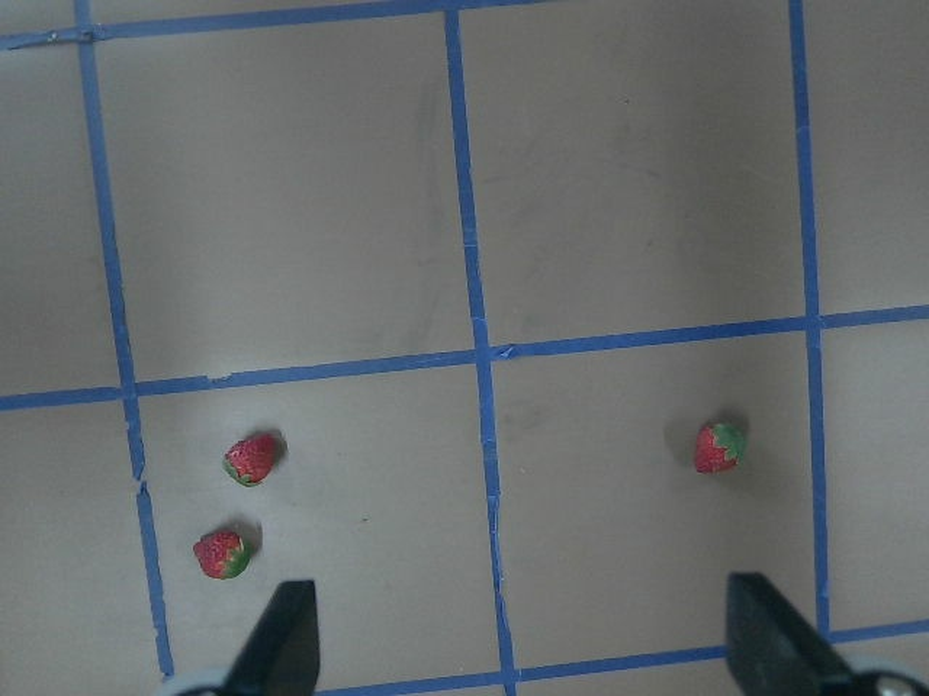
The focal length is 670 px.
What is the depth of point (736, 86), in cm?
46.4
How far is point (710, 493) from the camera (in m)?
0.490
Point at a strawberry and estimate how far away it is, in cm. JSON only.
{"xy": [720, 442], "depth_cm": 45.6}
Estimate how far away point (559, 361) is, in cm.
47.6
